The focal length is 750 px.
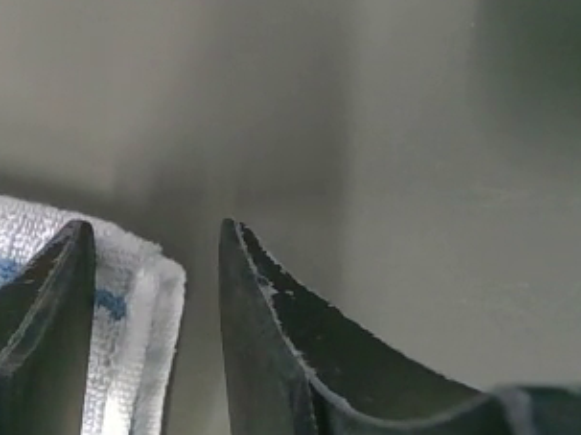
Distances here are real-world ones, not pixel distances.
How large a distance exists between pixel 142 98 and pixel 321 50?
0.124ft

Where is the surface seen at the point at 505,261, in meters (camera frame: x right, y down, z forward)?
(0.041, 0.008, 0.156)

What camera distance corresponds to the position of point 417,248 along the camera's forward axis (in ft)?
0.513

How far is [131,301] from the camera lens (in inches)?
5.91

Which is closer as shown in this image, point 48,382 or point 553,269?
point 48,382

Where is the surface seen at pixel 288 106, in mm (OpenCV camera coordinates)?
(-1, -22, 151)

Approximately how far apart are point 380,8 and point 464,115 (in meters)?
0.026

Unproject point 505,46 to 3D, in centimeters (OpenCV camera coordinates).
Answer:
(4.0, -3.3, 14.6)

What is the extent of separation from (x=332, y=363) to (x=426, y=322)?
7.9 centimetres

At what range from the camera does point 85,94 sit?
0.153m

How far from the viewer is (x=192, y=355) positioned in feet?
0.539

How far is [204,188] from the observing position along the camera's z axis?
0.156 m

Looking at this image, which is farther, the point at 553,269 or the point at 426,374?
the point at 553,269

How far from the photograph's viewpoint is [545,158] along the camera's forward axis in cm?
15.1

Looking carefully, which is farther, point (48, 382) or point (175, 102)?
point (175, 102)

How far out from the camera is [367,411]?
0.066 meters

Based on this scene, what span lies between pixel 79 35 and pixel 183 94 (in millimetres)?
25

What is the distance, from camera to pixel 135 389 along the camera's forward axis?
6.13 inches

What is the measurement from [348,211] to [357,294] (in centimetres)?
1.7

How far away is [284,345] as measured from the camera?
3.48 inches

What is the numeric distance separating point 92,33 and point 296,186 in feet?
0.173
